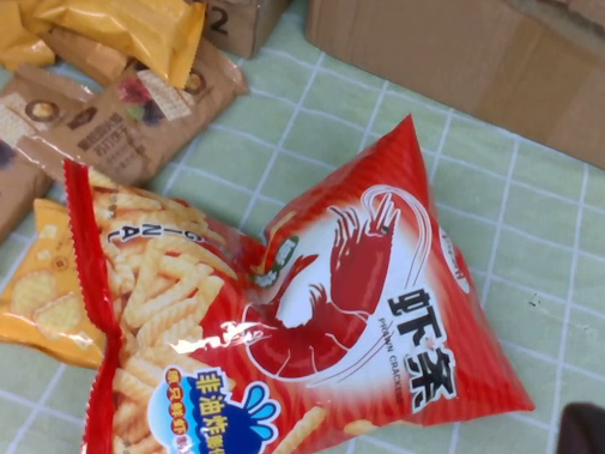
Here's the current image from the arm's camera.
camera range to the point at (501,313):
41.6 cm.
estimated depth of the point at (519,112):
48.5 cm.
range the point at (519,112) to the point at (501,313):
14.7 cm.
